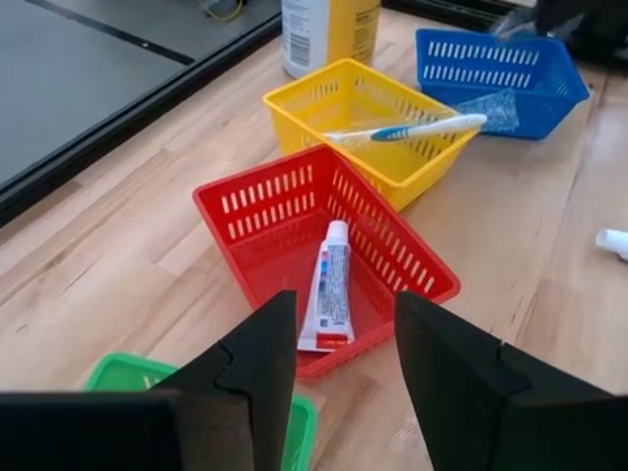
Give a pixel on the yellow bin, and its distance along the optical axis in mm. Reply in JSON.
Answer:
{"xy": [332, 97], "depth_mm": 415}

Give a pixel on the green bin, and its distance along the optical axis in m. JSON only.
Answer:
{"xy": [124, 381], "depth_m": 0.209}

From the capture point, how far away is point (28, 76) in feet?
6.674

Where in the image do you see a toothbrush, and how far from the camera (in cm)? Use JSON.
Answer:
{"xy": [404, 130], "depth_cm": 35.4}

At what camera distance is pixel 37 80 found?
6.601ft

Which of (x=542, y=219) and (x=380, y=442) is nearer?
(x=380, y=442)

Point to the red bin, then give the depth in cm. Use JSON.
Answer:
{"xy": [268, 216], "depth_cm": 32.9}

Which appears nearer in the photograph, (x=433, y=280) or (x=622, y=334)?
(x=433, y=280)

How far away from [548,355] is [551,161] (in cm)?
20.9

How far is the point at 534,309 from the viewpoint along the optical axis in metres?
0.300

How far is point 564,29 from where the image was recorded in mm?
523

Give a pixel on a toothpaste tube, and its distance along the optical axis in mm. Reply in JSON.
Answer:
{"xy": [329, 280], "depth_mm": 286}

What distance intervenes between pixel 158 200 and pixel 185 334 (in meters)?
0.132

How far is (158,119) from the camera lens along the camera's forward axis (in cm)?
43.5

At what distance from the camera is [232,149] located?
40.5 cm

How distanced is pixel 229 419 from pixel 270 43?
22.14 inches

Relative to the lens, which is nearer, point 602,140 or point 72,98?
point 602,140

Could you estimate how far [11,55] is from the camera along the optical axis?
84.73 inches

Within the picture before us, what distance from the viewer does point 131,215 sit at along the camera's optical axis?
34.8cm

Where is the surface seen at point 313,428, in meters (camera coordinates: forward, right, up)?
(0.193, 0.000, -0.089)

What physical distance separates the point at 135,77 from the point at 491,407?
7.617 feet

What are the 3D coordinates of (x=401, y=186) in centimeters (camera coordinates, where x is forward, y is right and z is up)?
(29.1, 5.9, 3.4)
